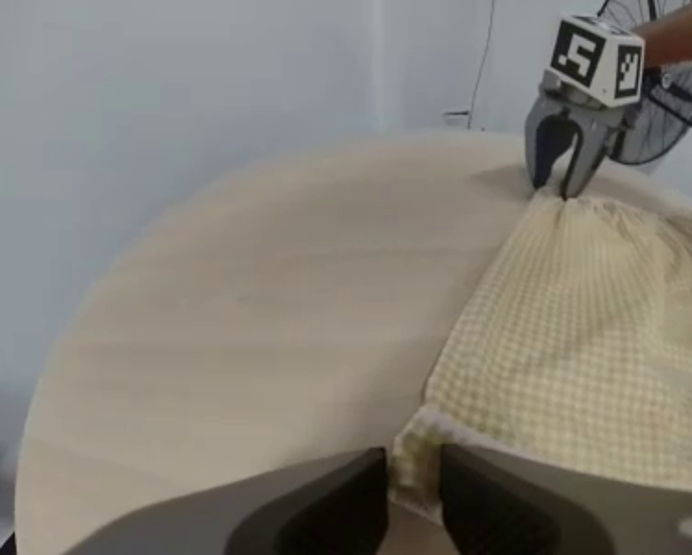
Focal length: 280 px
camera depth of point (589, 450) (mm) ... 89
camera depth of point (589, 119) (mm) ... 201
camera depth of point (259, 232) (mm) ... 289
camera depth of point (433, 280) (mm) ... 200
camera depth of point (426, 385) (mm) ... 135
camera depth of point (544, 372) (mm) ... 124
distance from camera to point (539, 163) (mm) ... 283
